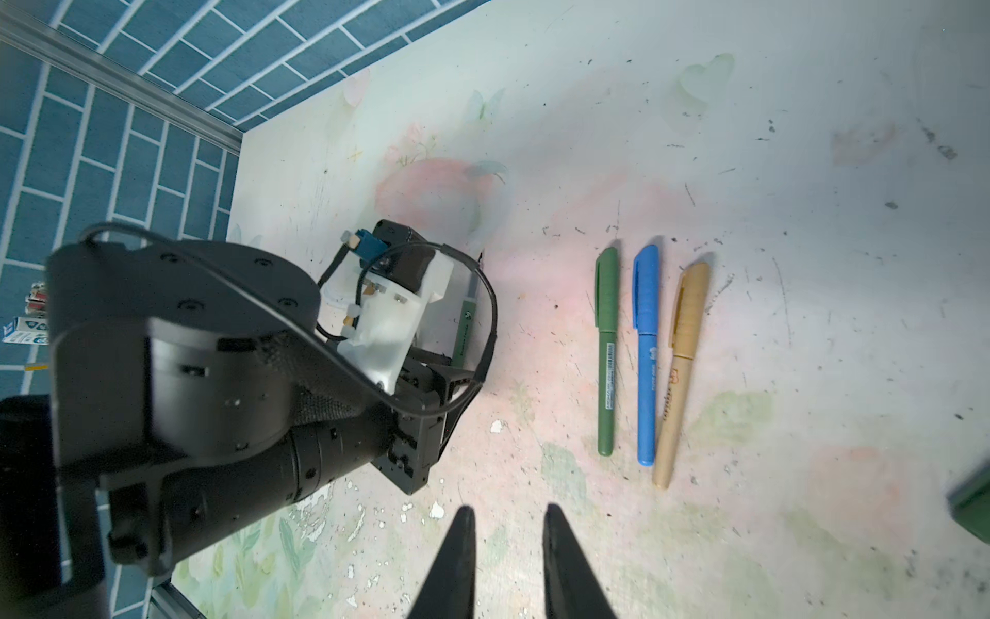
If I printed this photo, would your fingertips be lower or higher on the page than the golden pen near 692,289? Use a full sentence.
The fingertips are lower in the photo.
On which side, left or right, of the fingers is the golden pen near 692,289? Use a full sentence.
To bring the tool in line with the golden pen near 692,289, nudge it right.
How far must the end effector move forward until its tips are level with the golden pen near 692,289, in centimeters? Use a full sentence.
The forward offset of the golden pen near 692,289 from the gripper's fingertips along the approach axis is 14.8 cm.
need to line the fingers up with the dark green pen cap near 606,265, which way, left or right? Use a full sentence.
Measured against the claw, the dark green pen cap near 606,265 lies right.
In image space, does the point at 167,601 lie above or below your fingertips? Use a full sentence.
The point at 167,601 appears below the fingertips in the frame.
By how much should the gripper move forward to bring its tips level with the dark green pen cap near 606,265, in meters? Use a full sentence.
The approach depth from the fingertips to the dark green pen cap near 606,265 is about 0.184 m.
